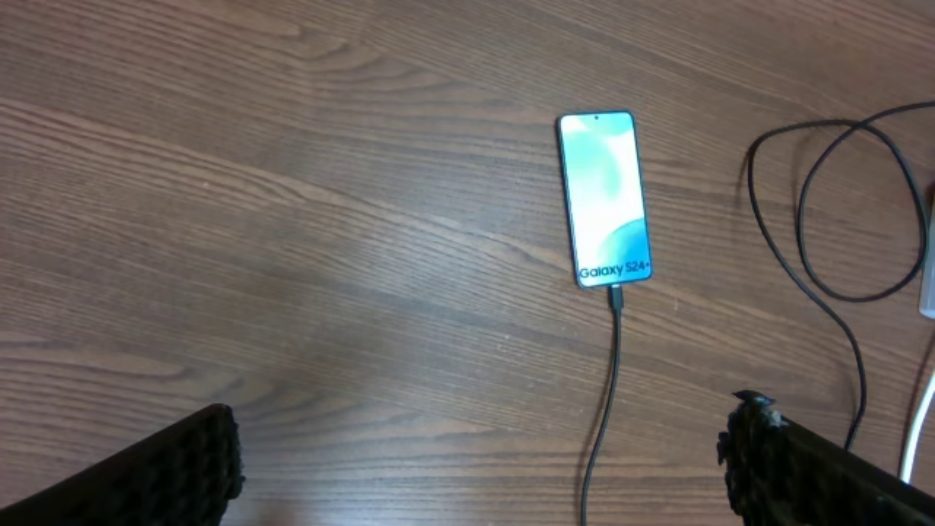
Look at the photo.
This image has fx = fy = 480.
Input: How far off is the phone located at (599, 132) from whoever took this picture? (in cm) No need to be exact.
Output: It's about 43cm away.
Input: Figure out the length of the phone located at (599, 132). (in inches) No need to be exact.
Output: Around 6in, longest side.
